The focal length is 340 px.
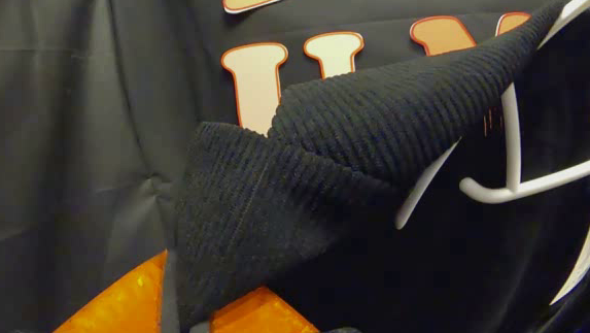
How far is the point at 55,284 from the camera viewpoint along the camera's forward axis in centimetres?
49.2

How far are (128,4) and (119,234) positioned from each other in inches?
26.12

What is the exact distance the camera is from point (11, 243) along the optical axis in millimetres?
401

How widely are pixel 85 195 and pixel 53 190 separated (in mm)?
90

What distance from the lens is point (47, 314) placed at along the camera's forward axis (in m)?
0.460

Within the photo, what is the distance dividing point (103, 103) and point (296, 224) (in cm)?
69.0

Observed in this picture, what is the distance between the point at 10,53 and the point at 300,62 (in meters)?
0.591

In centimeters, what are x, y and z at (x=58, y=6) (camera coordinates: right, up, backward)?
(-50.2, 39.1, -49.7)

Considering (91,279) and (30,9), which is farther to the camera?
(91,279)

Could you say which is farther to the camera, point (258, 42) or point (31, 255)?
point (258, 42)

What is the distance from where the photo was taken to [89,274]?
0.588 meters

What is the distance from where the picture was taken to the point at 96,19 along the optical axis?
61.9 centimetres

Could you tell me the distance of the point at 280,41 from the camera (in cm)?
66.7

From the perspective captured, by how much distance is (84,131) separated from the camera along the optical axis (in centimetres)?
59.4

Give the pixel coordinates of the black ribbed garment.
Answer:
(351, 139)

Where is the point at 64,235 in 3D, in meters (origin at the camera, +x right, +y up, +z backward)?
(-0.437, -0.183, -0.530)

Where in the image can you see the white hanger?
(560, 179)

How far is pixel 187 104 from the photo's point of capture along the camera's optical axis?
739mm
